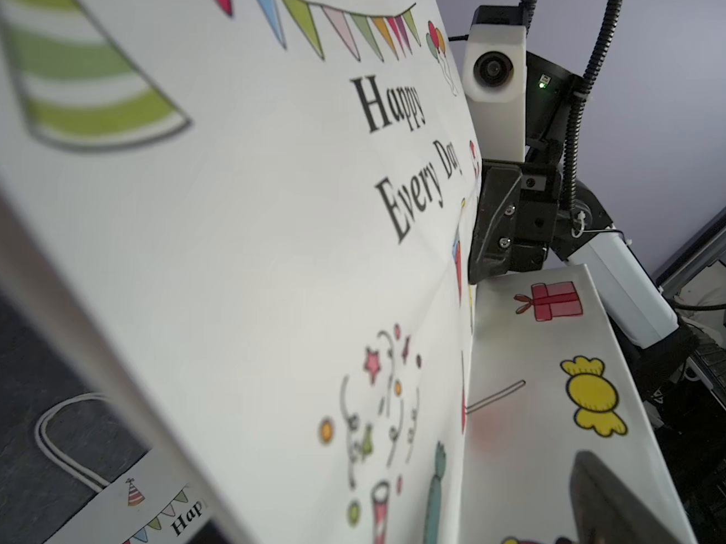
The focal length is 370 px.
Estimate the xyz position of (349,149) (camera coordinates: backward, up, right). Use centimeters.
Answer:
(-8.4, 2.6, -0.3)

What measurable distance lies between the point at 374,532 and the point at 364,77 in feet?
0.32

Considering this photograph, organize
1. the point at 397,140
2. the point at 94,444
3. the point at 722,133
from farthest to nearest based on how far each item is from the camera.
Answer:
the point at 722,133, the point at 94,444, the point at 397,140

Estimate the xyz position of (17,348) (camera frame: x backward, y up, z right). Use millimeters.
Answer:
(-503, -81, -388)

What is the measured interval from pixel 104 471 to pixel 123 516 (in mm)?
51

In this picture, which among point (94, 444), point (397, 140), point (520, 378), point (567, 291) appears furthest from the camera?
point (94, 444)

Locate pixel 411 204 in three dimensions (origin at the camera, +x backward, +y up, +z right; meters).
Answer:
(-0.110, 0.019, 0.015)

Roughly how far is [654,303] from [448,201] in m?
0.35

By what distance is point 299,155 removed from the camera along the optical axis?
0.07 meters

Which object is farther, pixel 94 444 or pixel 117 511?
pixel 94 444

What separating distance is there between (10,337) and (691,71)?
3.226 ft

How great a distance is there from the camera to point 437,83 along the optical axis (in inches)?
6.24

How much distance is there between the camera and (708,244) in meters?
0.57

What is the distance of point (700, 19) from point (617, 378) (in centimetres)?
64.8

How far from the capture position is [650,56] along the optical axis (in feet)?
1.68

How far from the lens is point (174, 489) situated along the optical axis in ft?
1.52

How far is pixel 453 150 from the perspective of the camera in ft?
0.52

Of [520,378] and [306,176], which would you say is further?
[520,378]

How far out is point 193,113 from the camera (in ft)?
0.17

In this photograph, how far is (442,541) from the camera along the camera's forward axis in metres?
0.10

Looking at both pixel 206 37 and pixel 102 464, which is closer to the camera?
pixel 206 37

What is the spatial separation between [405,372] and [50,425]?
0.52m

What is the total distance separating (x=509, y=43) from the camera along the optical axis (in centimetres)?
17.0
